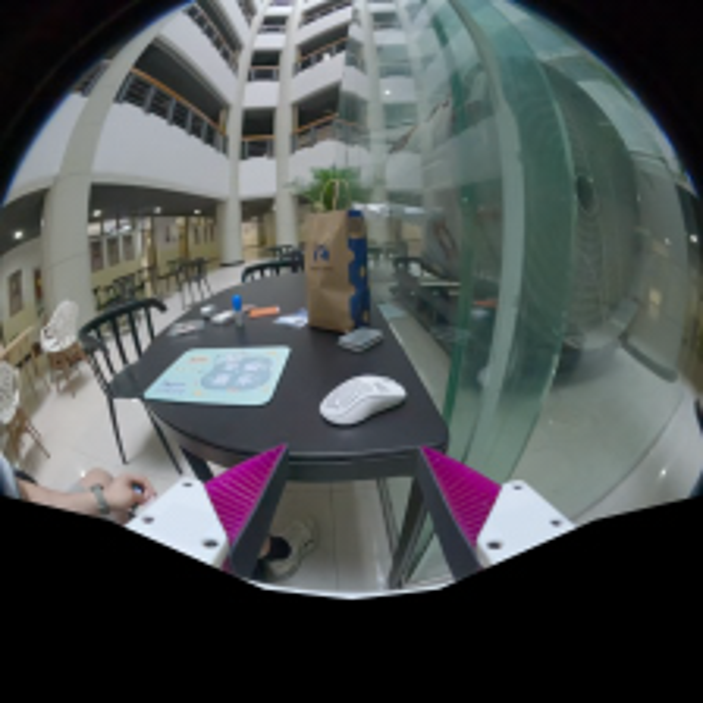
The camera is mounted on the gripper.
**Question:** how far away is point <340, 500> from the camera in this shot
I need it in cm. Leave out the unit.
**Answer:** 114.9

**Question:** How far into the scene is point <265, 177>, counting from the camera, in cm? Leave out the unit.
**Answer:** 709.3

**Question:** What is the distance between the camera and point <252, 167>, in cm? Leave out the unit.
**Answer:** 683.3

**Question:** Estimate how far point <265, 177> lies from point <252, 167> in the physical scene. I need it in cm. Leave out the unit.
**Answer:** 56.9

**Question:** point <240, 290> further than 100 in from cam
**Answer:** No

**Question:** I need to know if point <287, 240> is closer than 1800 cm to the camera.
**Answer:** Yes

